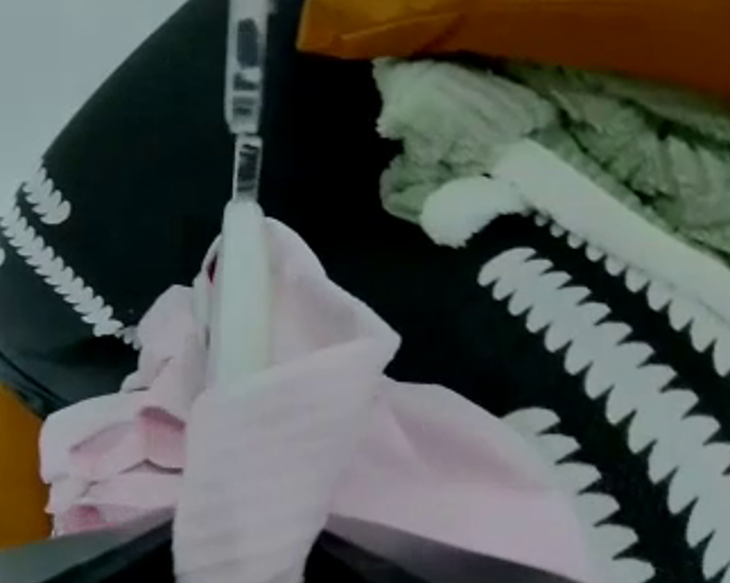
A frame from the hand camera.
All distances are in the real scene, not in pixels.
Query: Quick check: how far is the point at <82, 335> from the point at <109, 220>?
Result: 17.5 centimeters
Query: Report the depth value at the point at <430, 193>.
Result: 27.2 centimeters
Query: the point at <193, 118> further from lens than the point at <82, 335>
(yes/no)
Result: no
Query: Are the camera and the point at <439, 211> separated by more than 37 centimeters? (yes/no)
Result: no
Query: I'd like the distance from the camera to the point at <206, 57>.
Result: 28.7 centimeters
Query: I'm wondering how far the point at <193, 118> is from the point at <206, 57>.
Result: 6.4 centimeters
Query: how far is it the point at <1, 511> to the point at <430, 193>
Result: 61.1 centimeters
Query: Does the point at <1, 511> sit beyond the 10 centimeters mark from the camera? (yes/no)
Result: yes
